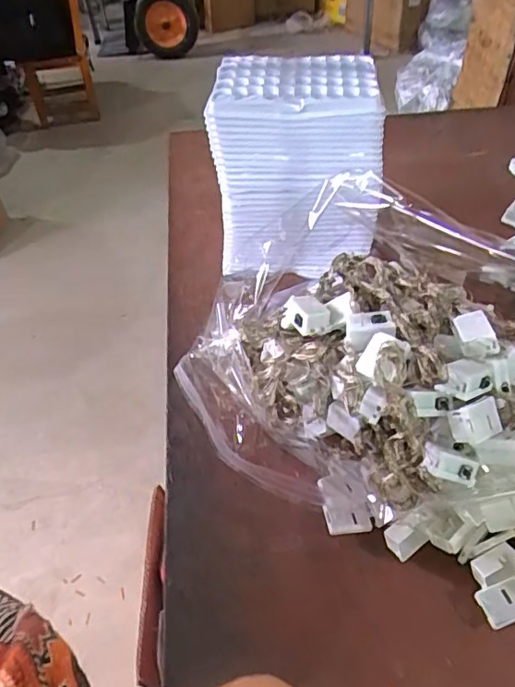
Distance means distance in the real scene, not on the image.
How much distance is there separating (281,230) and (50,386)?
43.44 inches

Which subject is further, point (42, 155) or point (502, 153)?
point (42, 155)

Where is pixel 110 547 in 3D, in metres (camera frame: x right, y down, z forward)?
(-0.294, 0.407, 1.069)

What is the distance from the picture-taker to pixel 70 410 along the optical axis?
1329 mm

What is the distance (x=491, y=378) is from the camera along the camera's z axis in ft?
0.927

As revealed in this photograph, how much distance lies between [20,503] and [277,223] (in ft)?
3.137

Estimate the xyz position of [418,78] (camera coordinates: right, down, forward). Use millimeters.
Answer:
(469, -770, 1559)

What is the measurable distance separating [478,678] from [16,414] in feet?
4.185

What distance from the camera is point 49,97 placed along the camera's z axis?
8.246 feet

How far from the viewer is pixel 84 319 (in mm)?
1496

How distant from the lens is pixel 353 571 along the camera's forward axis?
1.033 feet

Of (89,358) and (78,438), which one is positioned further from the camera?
(89,358)

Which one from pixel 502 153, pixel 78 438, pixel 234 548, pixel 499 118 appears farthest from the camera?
pixel 78 438

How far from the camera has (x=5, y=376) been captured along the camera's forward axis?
1.398 metres

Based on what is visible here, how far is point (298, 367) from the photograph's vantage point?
1.071 feet

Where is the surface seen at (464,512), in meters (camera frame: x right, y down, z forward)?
(0.116, 0.094, 0.299)

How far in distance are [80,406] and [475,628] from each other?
3.891ft

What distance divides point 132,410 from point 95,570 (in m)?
0.397

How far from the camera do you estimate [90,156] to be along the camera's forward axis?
2.096m

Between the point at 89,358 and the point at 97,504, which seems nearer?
the point at 97,504

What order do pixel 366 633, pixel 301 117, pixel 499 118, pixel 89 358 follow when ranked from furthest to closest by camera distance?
pixel 89 358 → pixel 499 118 → pixel 301 117 → pixel 366 633

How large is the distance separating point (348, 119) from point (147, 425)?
3.357 feet

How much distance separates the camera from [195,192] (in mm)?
608
